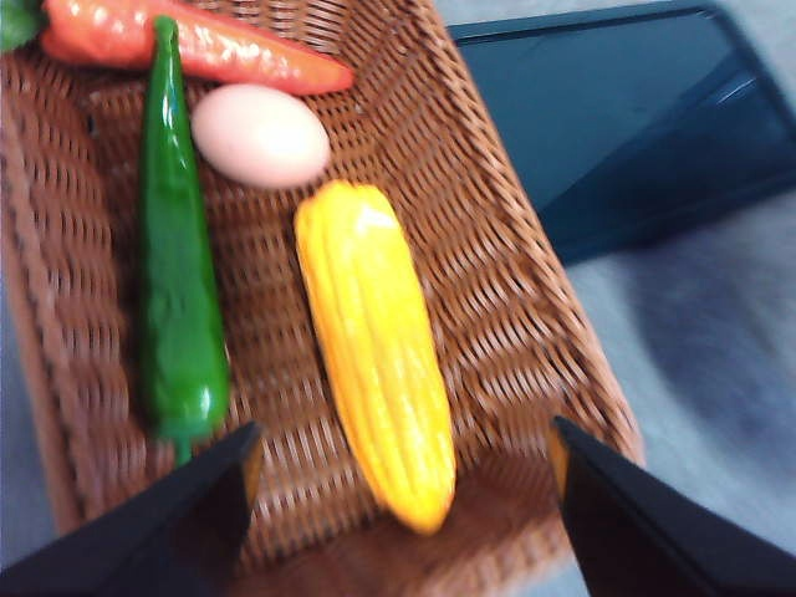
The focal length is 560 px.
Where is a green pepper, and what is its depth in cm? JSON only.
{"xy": [178, 274], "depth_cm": 22.3}
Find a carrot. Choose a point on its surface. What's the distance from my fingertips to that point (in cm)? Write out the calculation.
Where the fingertips would meet: at (411, 435), depth: about 12.3 cm
Carrot: at (236, 50), depth: about 25.4 cm
Ahead = object depth - fingertip depth = 25.4 - 12.3 = 13.1 cm
Right of the fingertips: about -7.7 cm
Down from the fingertips: about -14.1 cm
Straight-line distance = sqrt(ahead^2 + right^2 + down^2) = sqrt(13.1^2 + (-7.7)^2 + (-14.1)^2) = 20.7 cm
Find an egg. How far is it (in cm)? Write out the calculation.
Location: (260, 136)
Edges: (193, 136), (327, 136)
Span in the image = 327 - 193 = 134 px
Real span: about 5.8 cm
Distance = focal length * real span / span in the image = 560 * 5.8 / 134 = 24.2 cm
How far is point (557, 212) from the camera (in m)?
0.329
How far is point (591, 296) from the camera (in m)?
0.314
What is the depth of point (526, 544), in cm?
19.7
